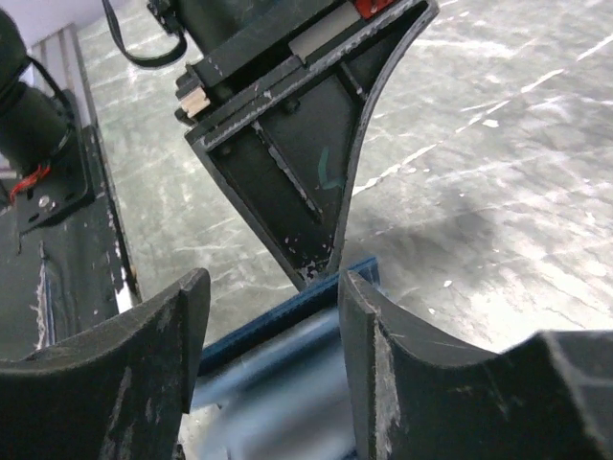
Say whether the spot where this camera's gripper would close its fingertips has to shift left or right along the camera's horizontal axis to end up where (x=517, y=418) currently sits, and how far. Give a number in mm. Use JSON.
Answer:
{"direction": "right", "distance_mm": 33}

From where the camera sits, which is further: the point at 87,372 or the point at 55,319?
the point at 55,319

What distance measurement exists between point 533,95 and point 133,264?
298 millimetres

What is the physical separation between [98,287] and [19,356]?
65 mm

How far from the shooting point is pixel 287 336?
18.7 centimetres

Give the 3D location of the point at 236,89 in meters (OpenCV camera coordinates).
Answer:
(-0.026, -0.051, 0.150)

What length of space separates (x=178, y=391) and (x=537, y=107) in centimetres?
27.2

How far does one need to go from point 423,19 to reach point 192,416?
0.214 m

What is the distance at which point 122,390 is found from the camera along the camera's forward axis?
0.240 feet

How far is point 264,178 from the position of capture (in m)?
0.164

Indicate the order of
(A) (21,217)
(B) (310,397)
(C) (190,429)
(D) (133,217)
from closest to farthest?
(B) (310,397) → (C) (190,429) → (D) (133,217) → (A) (21,217)

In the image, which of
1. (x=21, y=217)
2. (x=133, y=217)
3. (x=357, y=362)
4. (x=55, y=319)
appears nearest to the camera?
(x=357, y=362)

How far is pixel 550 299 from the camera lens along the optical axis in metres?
0.205

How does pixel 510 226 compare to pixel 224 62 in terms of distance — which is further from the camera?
pixel 510 226

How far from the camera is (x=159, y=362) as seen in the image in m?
0.094

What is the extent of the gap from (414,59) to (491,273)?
19.2 cm

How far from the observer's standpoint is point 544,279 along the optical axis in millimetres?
211

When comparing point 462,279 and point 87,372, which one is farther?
point 462,279

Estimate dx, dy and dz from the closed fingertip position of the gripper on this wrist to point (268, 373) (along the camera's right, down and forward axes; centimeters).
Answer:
(-0.5, 4.8, 4.1)

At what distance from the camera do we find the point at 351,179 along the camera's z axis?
0.546ft

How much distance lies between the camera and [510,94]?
0.930 ft

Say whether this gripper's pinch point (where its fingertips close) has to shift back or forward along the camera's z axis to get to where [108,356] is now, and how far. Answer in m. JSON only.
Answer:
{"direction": "back", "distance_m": 0.077}

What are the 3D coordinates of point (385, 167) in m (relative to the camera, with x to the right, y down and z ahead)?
(0.052, -0.042, 0.278)

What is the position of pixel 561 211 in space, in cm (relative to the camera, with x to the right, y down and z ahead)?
(13.7, -1.0, 22.8)

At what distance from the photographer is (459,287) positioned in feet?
0.722

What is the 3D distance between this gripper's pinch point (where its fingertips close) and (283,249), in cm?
2.5

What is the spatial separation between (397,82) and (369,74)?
7.07 inches
